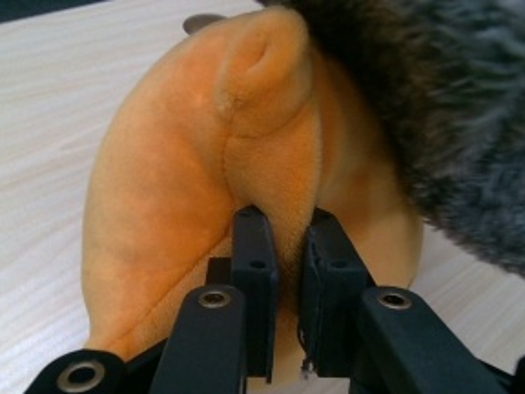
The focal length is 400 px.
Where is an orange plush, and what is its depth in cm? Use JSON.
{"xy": [243, 128], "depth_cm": 9.2}
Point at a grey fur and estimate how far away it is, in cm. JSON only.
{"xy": [480, 75], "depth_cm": 9.0}
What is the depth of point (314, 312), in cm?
8.4
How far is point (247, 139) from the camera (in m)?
0.094
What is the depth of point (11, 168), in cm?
24.0
